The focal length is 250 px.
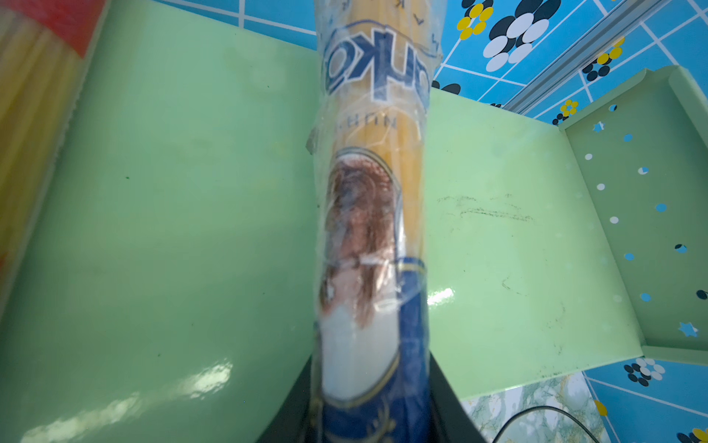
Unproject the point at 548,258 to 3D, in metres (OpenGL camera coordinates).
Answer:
(0.133, -0.035, -0.181)

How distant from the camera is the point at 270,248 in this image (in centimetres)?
11.2

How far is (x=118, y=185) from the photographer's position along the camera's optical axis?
9.9 centimetres

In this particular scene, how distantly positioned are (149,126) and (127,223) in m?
0.042

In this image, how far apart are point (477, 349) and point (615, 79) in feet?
2.005

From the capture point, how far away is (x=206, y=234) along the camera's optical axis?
104 millimetres

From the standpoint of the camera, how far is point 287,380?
97 millimetres

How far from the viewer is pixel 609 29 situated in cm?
44.6

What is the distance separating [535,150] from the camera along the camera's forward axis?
223 millimetres

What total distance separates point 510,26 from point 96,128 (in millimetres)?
530

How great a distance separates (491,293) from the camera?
0.151 metres

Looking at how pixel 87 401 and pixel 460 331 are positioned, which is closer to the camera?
pixel 87 401

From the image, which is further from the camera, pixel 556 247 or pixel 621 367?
pixel 621 367

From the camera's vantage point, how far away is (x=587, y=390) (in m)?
0.516

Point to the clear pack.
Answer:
(370, 199)

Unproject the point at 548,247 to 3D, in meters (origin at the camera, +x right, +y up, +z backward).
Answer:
(0.136, -0.028, -0.185)

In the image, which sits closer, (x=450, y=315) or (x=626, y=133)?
(x=450, y=315)

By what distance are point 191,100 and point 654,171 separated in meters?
0.322
